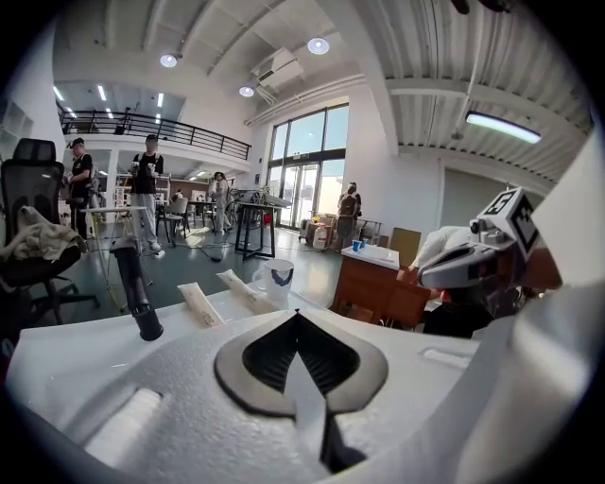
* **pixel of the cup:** (x=277, y=279)
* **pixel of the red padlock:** No red padlock in view.
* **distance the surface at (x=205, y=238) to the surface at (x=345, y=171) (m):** 3.6
